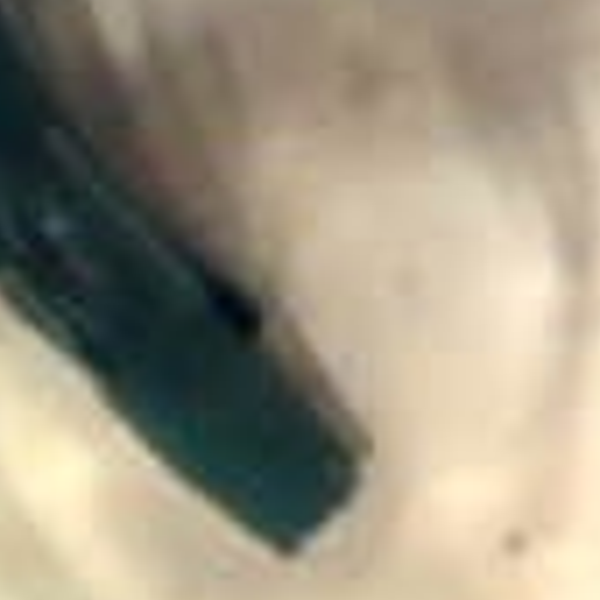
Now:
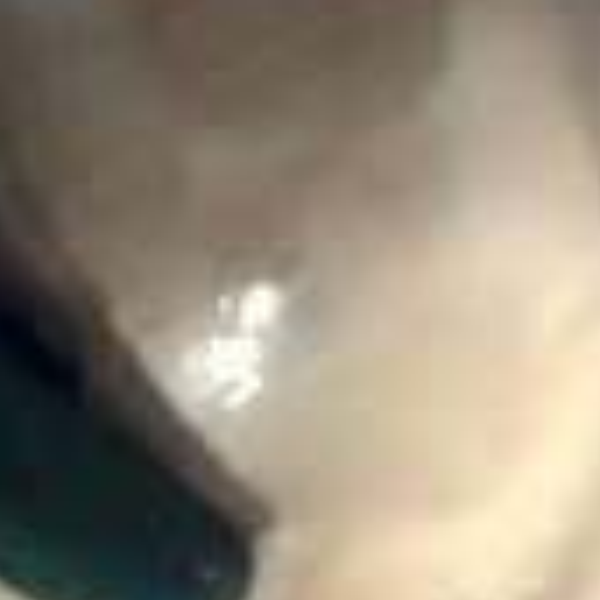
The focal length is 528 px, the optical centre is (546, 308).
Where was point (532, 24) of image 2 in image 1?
[552, 138]
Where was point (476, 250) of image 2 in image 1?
[516, 268]
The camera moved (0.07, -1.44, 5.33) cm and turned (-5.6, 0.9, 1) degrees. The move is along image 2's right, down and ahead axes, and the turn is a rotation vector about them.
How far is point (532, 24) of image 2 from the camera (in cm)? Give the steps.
Match in image 1: (552, 138)
Lens distortion: too large to triangulate
Depth: about 6.9 cm
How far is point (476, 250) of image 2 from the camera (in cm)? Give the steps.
Match in image 1: (516, 268)
Lens distortion: small
With the camera's turn undone = (516, 268) rotated by (5.6, -0.9, -1) degrees = (506, 216)
Disparity in y = 216 - 250 = -34 px
Pixels from centre = 216 - 308 = -92 px
Depth = (focal length * move down - pixels from centre * move ahead) / disparity = (528 * (-1.44) - (-92) * 5.33) / (-34) = (-760.32 - (-490.36)) / (-34) = -269.96 / (-34) = 7.9 cm
